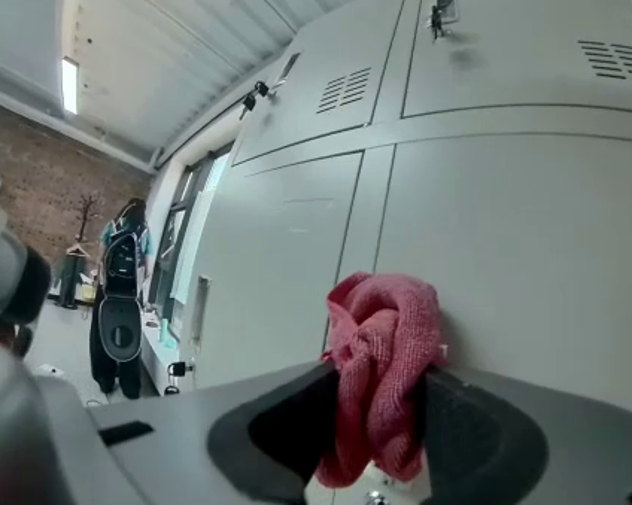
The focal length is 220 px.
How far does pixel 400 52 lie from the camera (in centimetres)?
19.8

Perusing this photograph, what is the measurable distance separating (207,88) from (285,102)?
2.455 m

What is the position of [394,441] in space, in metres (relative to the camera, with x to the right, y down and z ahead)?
(0.028, 0.081, 0.074)

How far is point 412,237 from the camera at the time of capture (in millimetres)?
139

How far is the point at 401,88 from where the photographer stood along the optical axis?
0.181 meters

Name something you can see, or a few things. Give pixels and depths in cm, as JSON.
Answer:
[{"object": "pink cloth", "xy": [380, 353], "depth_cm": 8.3}]

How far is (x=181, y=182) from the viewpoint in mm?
3268

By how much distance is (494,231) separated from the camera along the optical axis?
0.104 m

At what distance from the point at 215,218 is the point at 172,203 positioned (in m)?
3.627

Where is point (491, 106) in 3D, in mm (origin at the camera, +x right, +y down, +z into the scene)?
(126, -115, 119)

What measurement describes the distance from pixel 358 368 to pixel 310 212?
6.03 inches

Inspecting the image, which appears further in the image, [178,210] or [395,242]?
[178,210]

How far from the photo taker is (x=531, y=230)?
89 millimetres

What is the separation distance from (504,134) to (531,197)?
53 millimetres

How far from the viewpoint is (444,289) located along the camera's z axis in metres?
0.117

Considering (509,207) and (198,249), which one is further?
(198,249)

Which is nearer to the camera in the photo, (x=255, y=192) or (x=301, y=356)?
(x=301, y=356)

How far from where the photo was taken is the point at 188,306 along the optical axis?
0.346 meters
